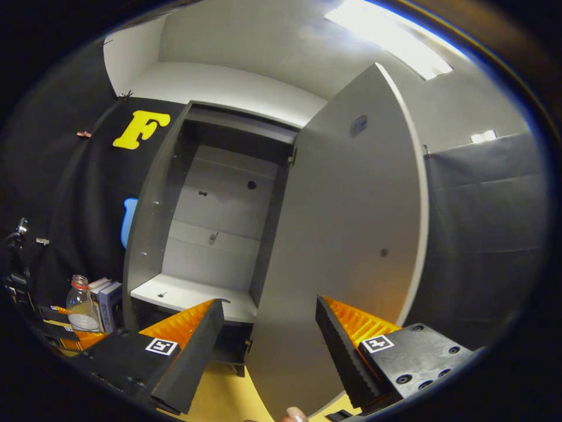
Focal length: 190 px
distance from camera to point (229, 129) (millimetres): 495
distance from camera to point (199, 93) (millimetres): 997
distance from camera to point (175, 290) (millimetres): 458
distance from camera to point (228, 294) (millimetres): 567
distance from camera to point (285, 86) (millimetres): 1383
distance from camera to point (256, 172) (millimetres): 737
